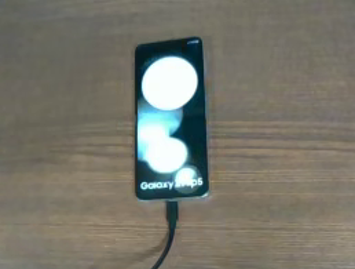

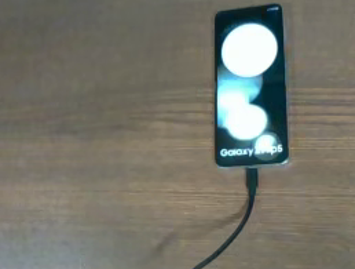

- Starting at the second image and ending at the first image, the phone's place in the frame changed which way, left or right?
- Left.
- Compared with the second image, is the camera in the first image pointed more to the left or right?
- Right.
